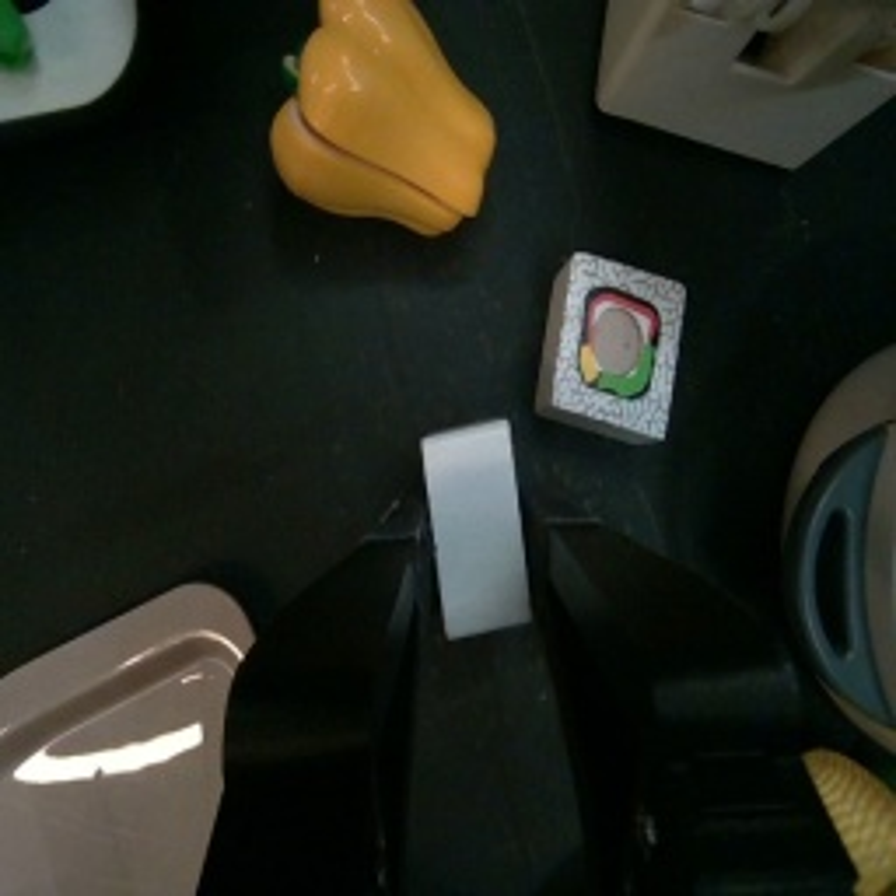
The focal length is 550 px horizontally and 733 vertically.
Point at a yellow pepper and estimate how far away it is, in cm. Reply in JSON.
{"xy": [386, 117], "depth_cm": 15.2}
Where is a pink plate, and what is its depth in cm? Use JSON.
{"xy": [106, 719], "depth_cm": 16.7}
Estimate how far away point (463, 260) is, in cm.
18.3
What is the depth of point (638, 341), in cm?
16.5
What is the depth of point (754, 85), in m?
0.161
